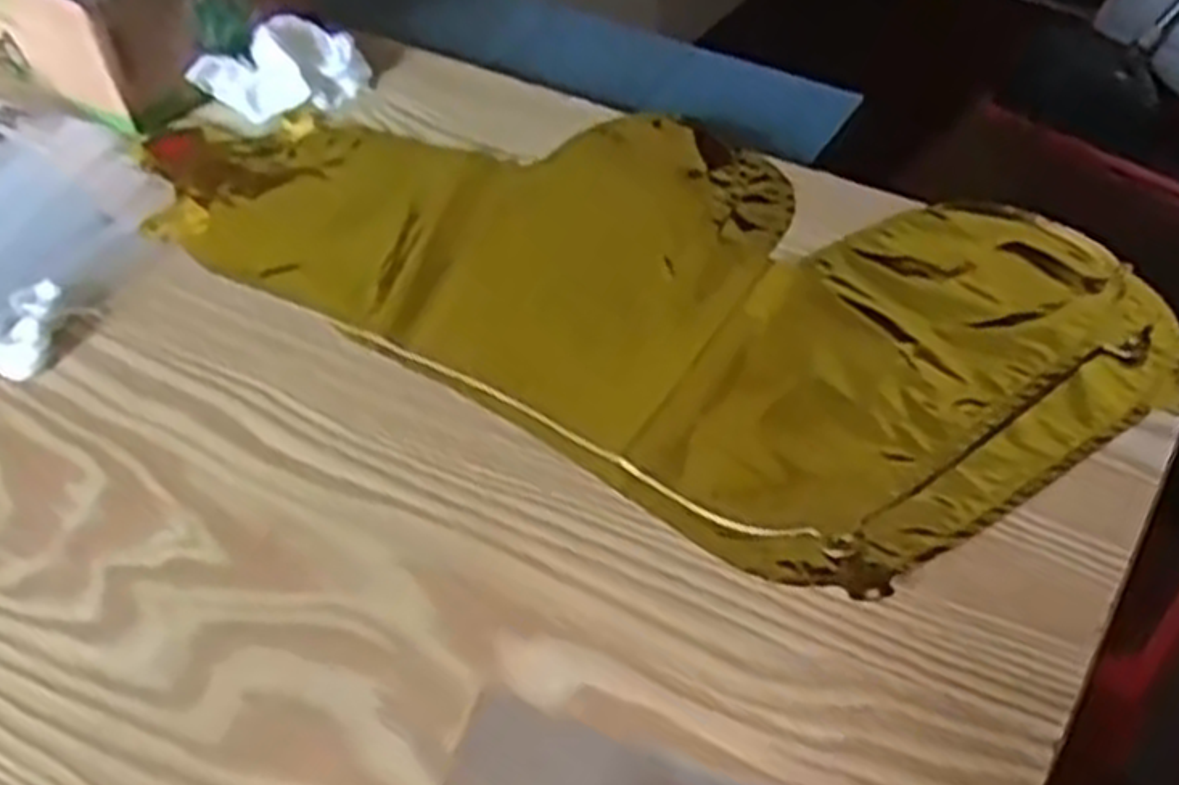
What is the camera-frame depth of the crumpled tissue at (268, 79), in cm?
60.5
